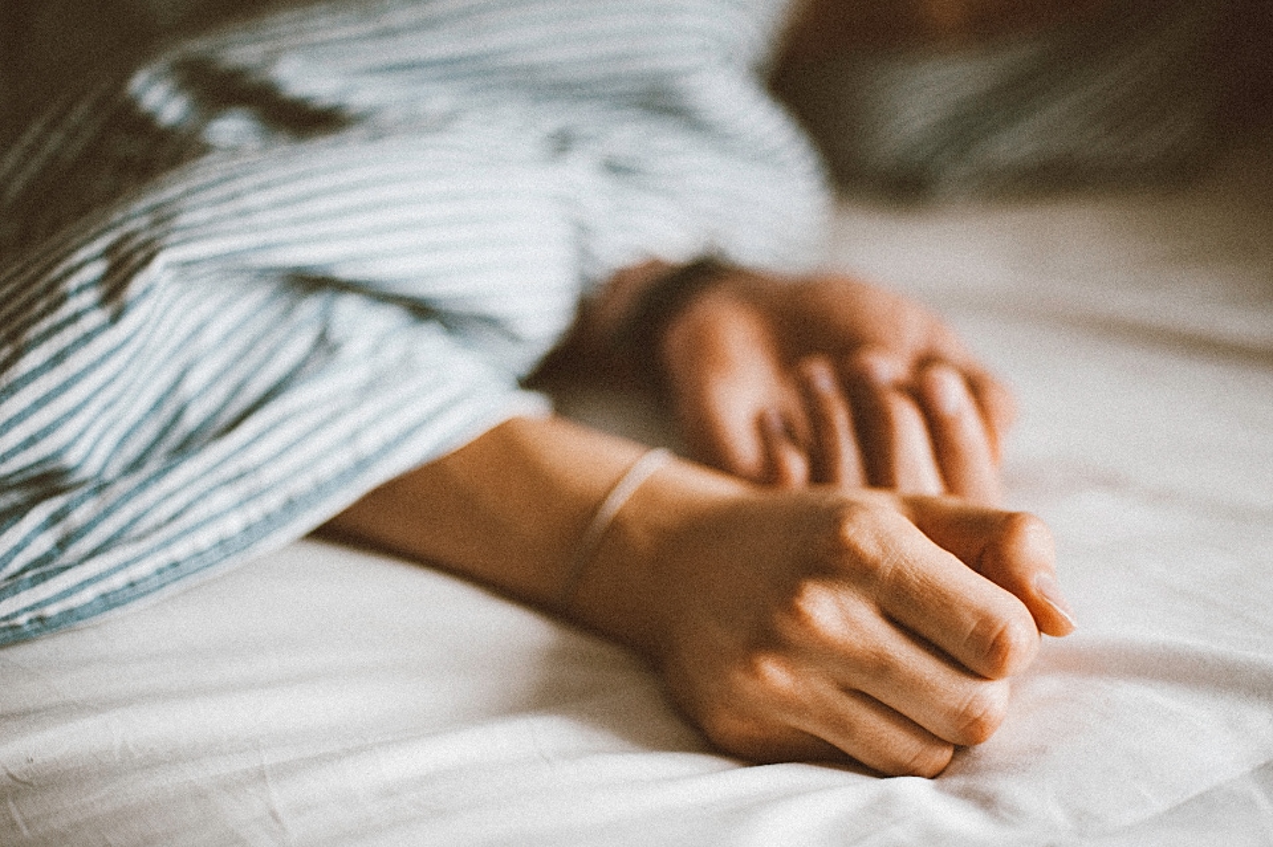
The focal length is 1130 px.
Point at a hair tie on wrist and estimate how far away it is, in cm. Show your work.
Location: (607, 517)
Opposite edges: (558, 603), (659, 447)
Span in pixels = √((659 − 558)² + (603 − 447)²) = 186 px
True span ≈ 5.6 cm
Distance from the camera = focal length × true span / span in pixels = 1130 × 5.6 / 186 = 34.0 cm
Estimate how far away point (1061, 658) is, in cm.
28.8
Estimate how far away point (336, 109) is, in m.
0.424
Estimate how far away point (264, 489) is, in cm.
32.6
